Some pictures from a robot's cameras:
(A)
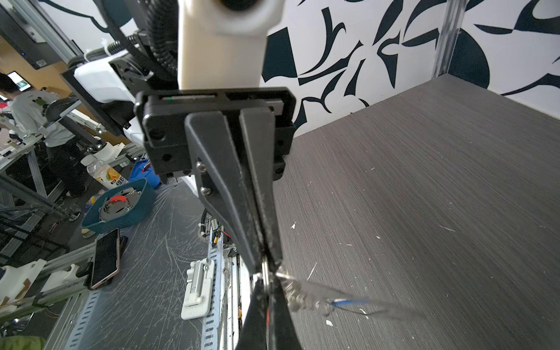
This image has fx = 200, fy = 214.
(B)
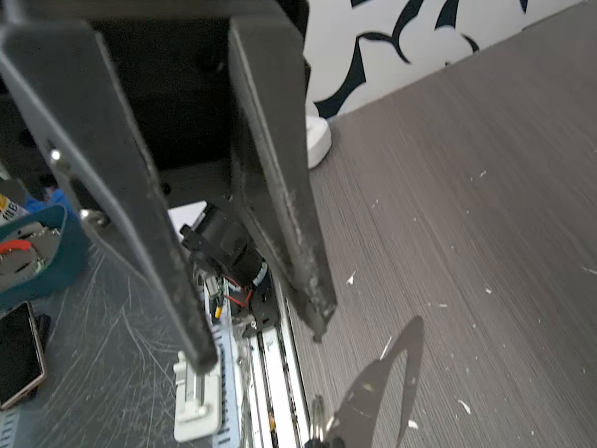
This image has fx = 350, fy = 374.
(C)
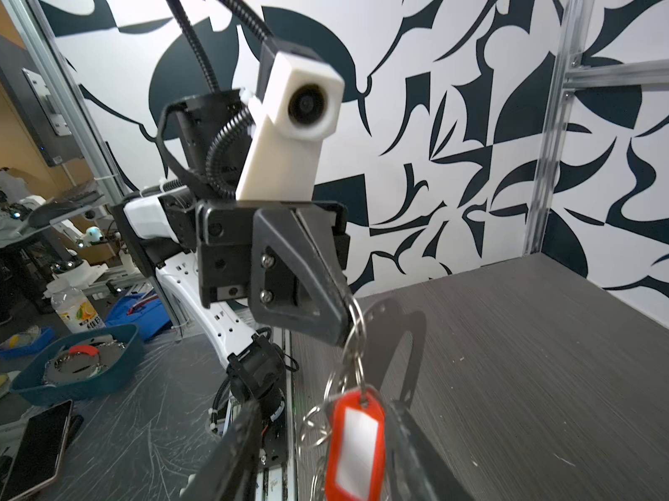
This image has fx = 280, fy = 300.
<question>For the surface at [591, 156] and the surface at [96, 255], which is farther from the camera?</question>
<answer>The surface at [96, 255]</answer>
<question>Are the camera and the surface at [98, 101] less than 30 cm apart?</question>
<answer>No</answer>
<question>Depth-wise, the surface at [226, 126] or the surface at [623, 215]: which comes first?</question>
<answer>The surface at [226, 126]</answer>
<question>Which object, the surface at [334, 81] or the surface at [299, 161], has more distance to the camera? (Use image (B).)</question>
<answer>The surface at [334, 81]</answer>
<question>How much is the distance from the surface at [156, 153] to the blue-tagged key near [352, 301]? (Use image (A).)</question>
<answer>37.4 cm</answer>
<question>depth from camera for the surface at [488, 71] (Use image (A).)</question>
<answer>55.4 cm</answer>
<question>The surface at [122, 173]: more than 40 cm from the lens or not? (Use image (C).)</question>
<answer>Yes</answer>
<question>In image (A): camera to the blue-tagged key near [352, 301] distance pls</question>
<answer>33.8 cm</answer>
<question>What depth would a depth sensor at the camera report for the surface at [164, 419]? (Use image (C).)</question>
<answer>52.6 cm</answer>
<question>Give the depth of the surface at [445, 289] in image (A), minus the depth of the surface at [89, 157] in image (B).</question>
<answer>23.1 cm</answer>
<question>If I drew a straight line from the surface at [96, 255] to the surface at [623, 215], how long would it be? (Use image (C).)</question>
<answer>168.3 cm</answer>
